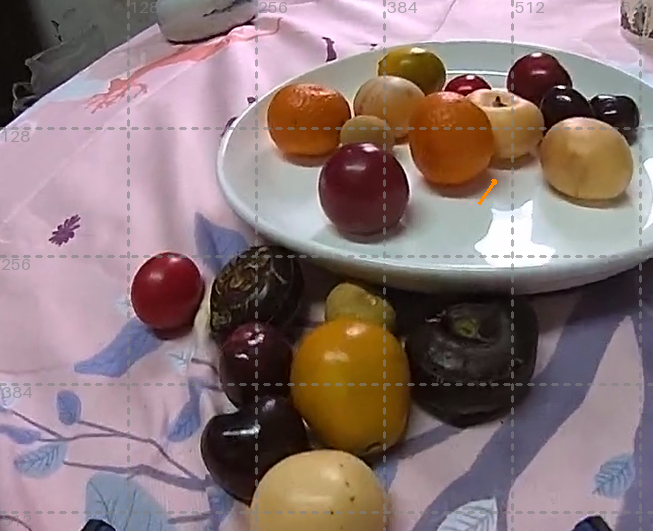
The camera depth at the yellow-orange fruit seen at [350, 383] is 15.6 centimetres.
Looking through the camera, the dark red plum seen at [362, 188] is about 22.7 centimetres away.
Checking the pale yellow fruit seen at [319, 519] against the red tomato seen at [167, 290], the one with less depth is the pale yellow fruit.
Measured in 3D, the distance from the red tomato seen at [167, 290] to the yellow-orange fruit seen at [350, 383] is 9.9 centimetres.
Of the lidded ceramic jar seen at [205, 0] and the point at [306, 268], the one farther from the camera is the lidded ceramic jar seen at [205, 0].
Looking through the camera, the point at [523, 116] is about 25.8 centimetres away.
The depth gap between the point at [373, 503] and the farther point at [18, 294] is 15.5 centimetres.
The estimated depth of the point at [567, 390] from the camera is 17.0 centimetres.
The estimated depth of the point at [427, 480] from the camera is 15.5 centimetres.
